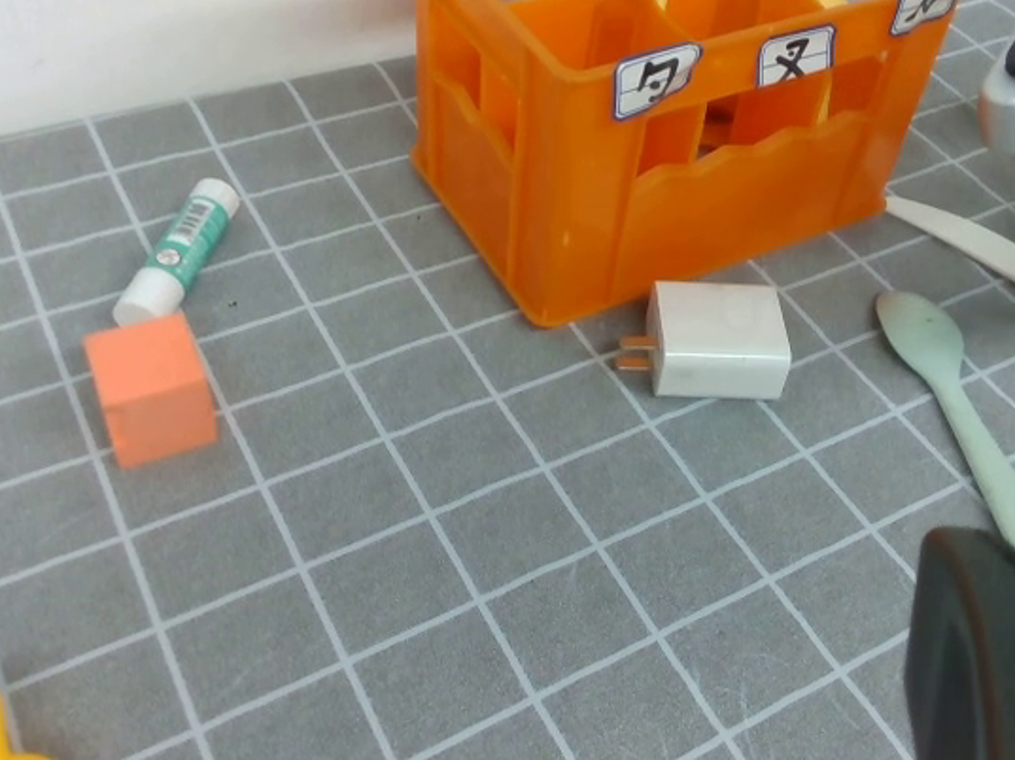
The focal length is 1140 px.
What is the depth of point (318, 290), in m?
0.505
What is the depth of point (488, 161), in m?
0.485
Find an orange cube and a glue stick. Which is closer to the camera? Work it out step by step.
Orange cube: pixel (148, 392), depth ≈ 41.0 cm
Glue stick: pixel (176, 250), depth ≈ 48.6 cm
Depths: 41.0 < 48.6
Closer: orange cube
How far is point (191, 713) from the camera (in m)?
0.367
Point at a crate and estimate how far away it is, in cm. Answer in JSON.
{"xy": [671, 101], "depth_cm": 44.3}
